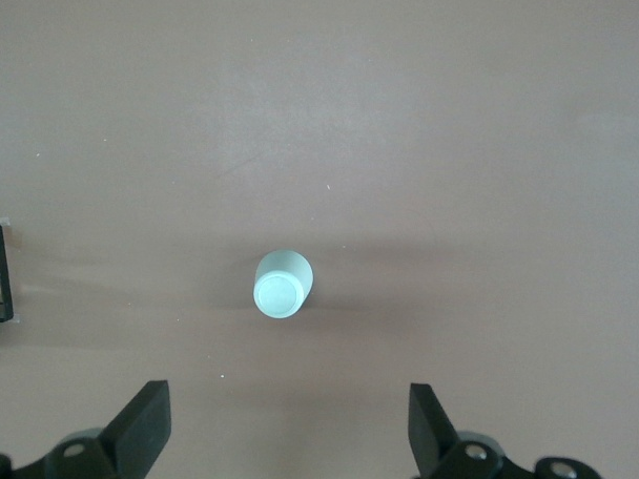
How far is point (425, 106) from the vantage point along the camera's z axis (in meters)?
0.504

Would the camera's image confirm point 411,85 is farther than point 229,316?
No

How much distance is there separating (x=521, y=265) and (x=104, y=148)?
562 millimetres

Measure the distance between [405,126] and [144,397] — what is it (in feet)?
1.485

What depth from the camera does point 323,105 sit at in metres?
0.505

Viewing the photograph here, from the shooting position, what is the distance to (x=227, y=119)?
1.665 ft

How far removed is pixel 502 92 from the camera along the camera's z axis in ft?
1.646

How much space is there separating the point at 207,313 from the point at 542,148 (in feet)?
1.596

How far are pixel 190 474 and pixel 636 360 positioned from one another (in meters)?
0.656

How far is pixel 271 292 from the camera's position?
17.99 inches

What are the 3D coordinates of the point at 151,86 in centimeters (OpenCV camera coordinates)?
(-20.6, -18.8, 50.1)

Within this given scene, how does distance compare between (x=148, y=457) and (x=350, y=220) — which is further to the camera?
(x=350, y=220)

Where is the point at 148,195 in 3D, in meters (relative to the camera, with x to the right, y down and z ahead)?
(-0.220, -0.056, 0.523)

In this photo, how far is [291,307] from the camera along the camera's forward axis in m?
0.462

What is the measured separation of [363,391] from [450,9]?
0.504 m

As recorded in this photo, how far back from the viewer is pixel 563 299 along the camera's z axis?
21.43 inches

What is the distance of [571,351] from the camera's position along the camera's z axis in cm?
55.6

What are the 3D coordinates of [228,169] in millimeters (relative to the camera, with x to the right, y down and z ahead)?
(-115, -89, 517)

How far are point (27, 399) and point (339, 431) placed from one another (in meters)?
0.446

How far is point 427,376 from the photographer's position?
56.3cm

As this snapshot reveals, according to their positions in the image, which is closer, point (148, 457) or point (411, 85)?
point (148, 457)
